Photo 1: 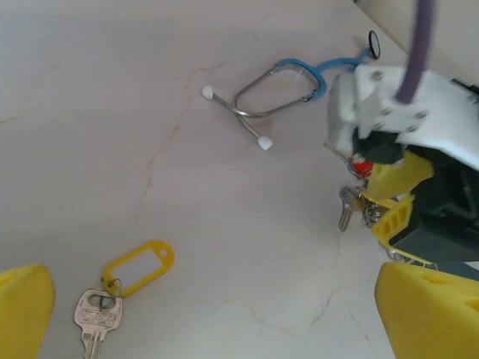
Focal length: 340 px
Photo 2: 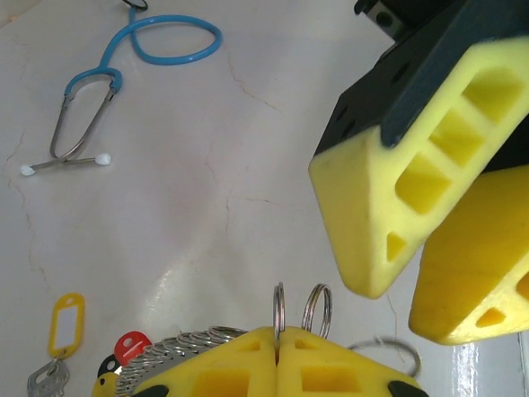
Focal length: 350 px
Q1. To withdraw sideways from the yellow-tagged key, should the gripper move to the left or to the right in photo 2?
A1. Right.

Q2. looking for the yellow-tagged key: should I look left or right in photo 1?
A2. Left.

